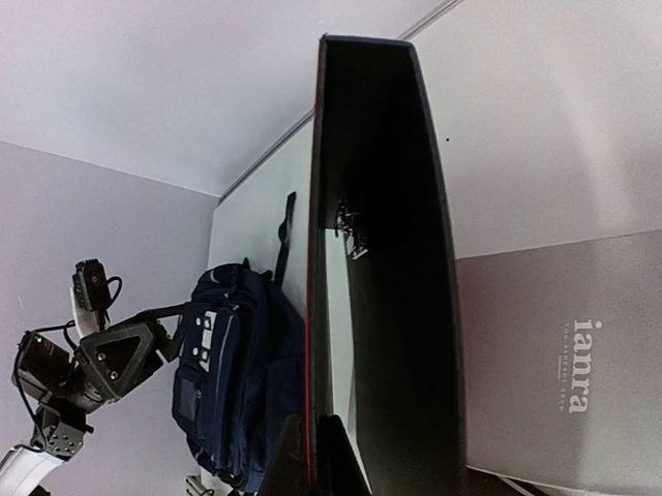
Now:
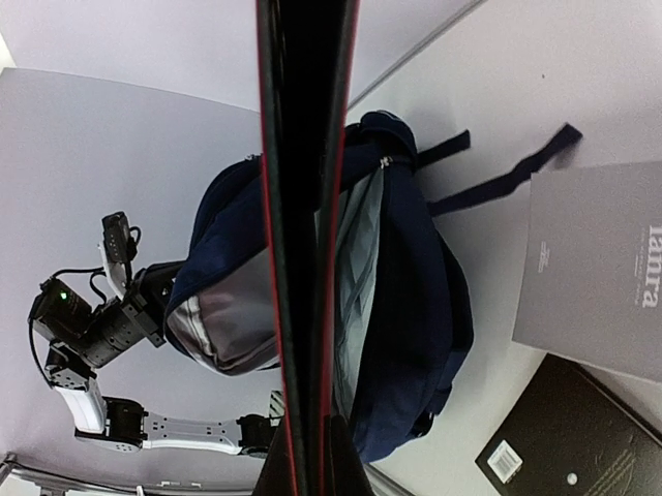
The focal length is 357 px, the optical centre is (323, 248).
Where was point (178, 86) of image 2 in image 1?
[73, 152]
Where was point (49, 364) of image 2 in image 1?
moved
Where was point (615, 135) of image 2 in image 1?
[529, 207]
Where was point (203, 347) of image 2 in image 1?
moved
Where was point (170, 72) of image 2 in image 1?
[64, 137]
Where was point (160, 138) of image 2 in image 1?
[54, 209]
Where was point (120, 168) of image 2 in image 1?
[13, 241]
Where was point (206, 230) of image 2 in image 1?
moved
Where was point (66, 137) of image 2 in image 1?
out of view
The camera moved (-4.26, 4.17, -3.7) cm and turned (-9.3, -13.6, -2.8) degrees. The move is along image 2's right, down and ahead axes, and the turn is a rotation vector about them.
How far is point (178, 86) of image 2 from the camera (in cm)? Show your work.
Same point in image 1: (73, 152)
Lens distortion: too large to triangulate
Depth ≈ 81.3 cm
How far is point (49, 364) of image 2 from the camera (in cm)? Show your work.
Same point in image 1: it moved, so can't triangulate
Depth ≈ 34.4 cm
